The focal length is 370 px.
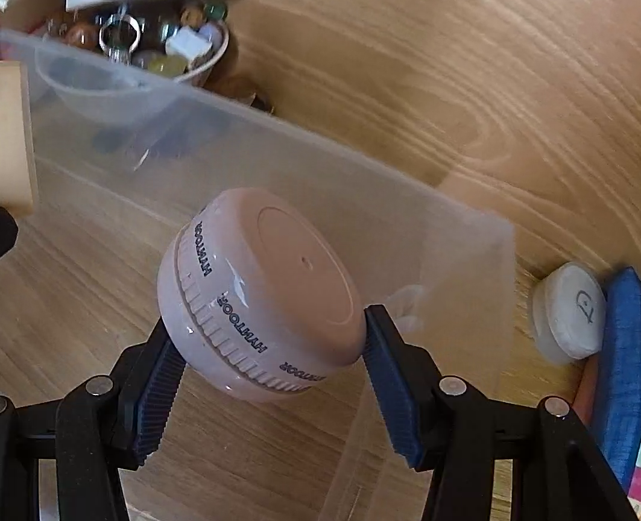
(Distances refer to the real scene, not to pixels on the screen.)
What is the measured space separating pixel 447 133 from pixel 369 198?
0.305ft

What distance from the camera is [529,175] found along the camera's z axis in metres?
0.191

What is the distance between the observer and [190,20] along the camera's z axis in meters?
0.155

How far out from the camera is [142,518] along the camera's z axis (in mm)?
110

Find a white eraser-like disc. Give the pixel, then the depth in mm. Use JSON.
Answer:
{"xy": [571, 310], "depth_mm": 197}

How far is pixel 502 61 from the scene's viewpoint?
0.151 m

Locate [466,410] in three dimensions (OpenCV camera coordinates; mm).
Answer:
(33, 34, 74)

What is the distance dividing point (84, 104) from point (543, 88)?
0.227 metres

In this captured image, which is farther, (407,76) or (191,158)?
(407,76)

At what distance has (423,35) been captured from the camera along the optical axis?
6.21 inches

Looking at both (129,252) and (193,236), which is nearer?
(193,236)

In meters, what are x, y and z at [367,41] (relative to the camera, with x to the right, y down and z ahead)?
(0.028, -0.114, 0.172)

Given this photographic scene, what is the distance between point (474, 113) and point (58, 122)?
0.745ft

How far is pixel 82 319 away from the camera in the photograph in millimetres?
138

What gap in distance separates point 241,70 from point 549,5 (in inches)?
7.27

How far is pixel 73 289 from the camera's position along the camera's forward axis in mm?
142

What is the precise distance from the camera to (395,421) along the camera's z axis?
0.276ft

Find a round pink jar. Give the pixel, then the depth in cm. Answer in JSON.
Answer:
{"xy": [267, 298], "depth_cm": 8.2}

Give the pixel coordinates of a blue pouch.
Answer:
(635, 365)
